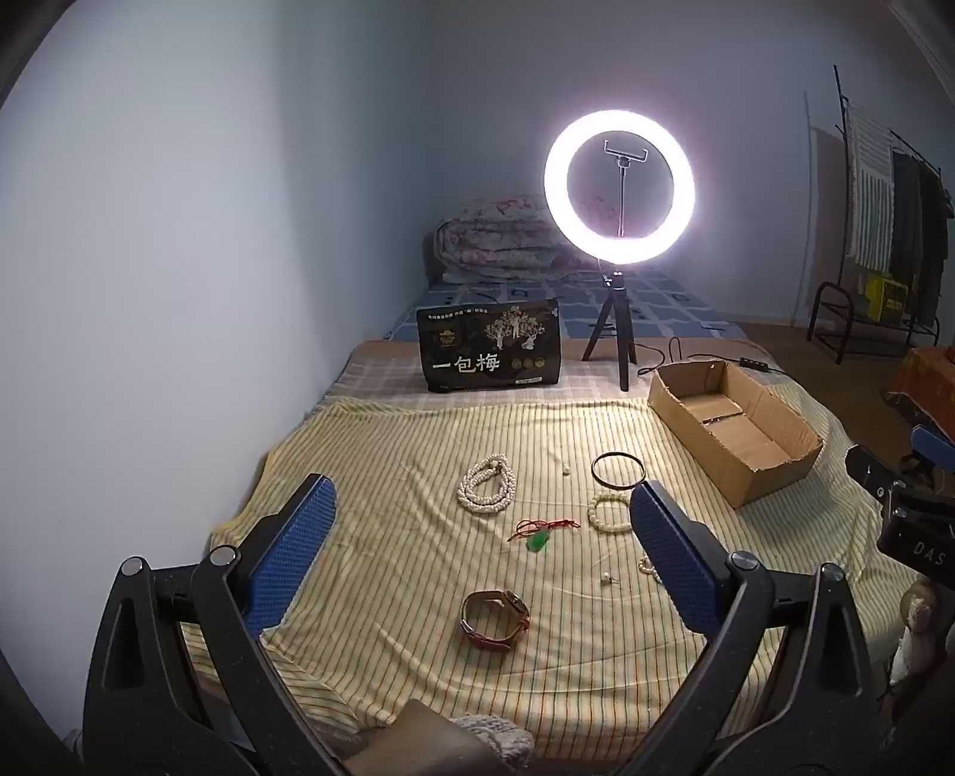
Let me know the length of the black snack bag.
9.2 inches

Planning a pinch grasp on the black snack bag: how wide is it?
5.5 inches

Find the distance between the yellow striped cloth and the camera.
10.0 inches

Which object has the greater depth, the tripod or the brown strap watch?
the tripod

